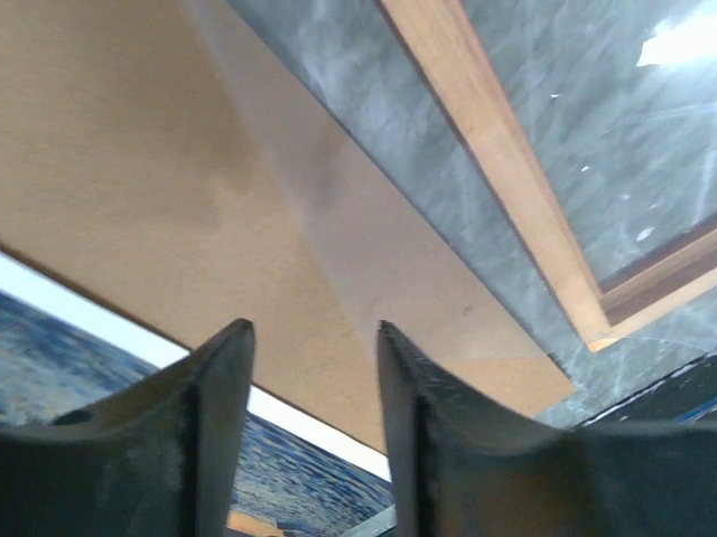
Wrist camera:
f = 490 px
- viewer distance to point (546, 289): 239 millimetres.
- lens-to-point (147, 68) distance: 136 millimetres.
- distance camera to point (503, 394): 288 millimetres.
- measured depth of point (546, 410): 311 millimetres.
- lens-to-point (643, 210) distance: 222 millimetres.
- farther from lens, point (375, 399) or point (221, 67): Point (375, 399).
